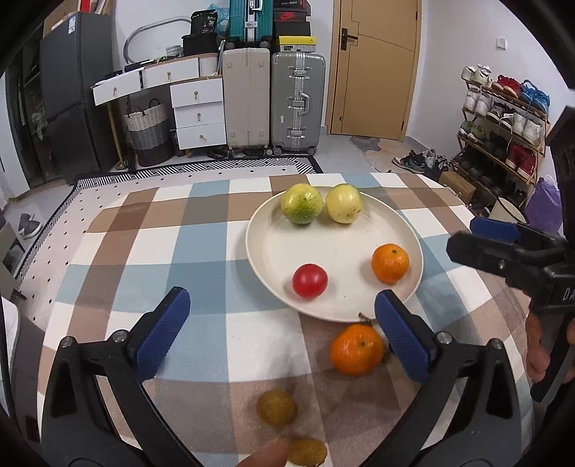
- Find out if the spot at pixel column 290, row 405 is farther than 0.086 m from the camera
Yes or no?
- Yes
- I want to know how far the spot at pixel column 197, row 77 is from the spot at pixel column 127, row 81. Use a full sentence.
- The distance from the spot at pixel column 197, row 77 to the spot at pixel column 127, row 81 is 0.70 m.
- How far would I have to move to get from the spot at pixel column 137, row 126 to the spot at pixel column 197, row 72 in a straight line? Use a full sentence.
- Measured in 3D, the distance from the spot at pixel column 137, row 126 to the spot at pixel column 197, row 72 is 0.77 m.
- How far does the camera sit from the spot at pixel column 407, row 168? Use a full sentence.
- The spot at pixel column 407, row 168 has a depth from the camera of 1.96 m.
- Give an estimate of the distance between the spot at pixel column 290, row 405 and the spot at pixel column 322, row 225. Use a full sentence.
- The estimated distance from the spot at pixel column 322, row 225 to the spot at pixel column 290, row 405 is 0.27 m.
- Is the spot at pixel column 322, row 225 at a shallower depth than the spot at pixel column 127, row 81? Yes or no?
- Yes
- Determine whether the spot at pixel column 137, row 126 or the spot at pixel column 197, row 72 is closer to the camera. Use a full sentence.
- Between the spot at pixel column 137, row 126 and the spot at pixel column 197, row 72, the one closer to the camera is the spot at pixel column 197, row 72.
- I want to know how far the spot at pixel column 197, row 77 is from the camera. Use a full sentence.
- The depth of the spot at pixel column 197, row 77 is 1.43 m.
